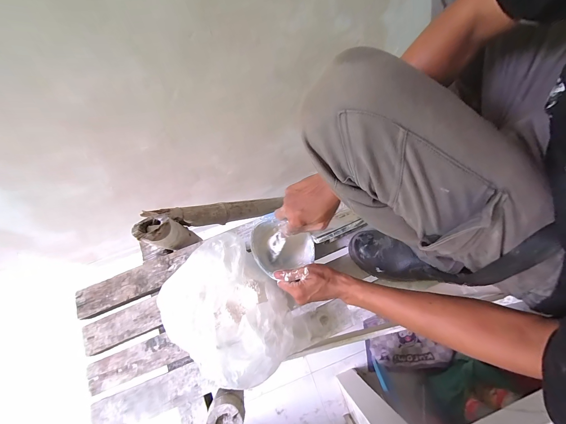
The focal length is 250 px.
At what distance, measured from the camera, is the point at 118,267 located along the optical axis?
1.612 meters

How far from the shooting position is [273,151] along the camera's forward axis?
1.095 m

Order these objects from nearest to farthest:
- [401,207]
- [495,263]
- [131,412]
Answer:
[401,207], [495,263], [131,412]

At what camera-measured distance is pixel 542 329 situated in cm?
29.7

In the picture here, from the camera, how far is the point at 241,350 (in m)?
0.401

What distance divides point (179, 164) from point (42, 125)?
0.372 m

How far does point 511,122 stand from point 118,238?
5.242 ft

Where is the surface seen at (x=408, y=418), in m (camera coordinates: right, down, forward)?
(0.542, 0.890, 1.083)

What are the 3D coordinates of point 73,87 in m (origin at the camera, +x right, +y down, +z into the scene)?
(-0.488, -0.291, 0.585)

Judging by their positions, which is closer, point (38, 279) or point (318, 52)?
point (318, 52)

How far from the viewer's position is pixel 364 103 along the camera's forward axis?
0.212 metres

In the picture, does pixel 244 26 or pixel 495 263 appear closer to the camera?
pixel 495 263

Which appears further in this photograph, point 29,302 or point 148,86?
point 29,302

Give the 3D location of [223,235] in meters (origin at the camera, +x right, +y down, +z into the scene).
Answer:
(-0.115, 0.045, 0.484)

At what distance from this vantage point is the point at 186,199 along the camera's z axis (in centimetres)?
113.4

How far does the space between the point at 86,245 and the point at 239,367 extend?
1.294 metres

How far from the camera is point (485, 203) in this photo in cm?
23.7

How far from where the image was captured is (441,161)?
0.228 m

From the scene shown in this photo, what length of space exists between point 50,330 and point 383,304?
199.5 cm

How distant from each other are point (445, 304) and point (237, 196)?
1062 millimetres

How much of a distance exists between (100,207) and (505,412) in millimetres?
1426

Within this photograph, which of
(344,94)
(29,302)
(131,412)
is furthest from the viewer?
(29,302)

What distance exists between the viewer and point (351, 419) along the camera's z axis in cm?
125.6
